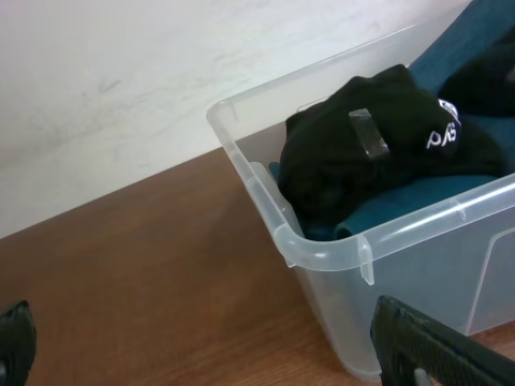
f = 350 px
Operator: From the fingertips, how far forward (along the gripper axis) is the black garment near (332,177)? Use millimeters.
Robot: 140
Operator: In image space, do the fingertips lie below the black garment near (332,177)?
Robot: yes
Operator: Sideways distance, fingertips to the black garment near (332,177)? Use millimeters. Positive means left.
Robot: -83
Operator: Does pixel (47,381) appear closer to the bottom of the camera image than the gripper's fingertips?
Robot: yes
